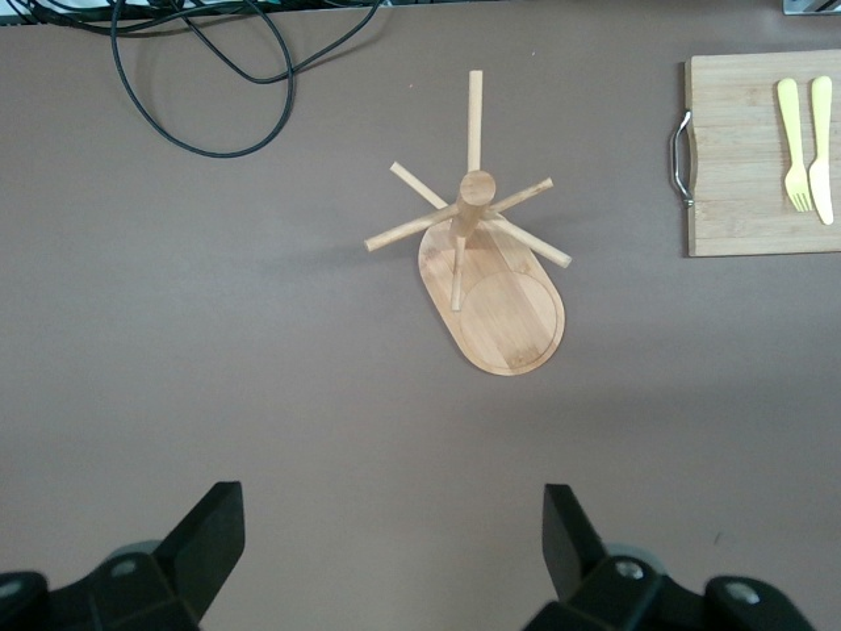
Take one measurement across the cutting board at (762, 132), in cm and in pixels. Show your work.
Real size: about 23.8 cm
Endpoints: (762, 55), (764, 254)
Apparent size = sqrt((764 - 762)^2 + (254 - 55)^2) = 199 px
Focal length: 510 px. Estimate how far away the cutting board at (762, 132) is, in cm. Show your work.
Distance = focal length * real size / apparent size = 510 * 23.8 / 199 = 61.0 cm
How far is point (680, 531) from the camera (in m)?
0.64
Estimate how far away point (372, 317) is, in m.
0.64
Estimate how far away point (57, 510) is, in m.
0.65
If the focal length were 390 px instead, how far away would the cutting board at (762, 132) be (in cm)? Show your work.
Distance = focal length * real size / apparent size = 390 * 23.8 / 199 = 46.6 cm
